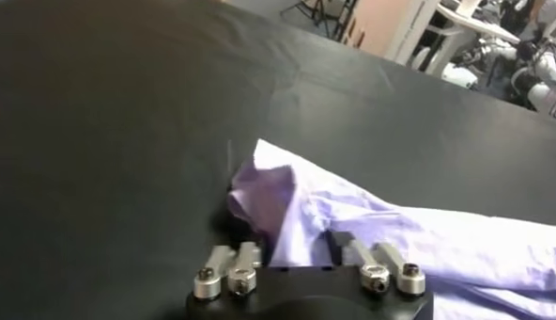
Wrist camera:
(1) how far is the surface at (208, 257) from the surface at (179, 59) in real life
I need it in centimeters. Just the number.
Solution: 26.7
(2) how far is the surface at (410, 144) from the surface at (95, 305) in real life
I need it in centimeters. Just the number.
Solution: 37.1
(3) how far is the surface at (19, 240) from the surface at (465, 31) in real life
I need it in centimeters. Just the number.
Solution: 163.0
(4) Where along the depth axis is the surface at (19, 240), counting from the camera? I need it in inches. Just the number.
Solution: 7.4
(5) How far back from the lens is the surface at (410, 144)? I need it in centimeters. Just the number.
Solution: 39.8
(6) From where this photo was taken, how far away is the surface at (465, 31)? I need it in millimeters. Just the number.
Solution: 1335
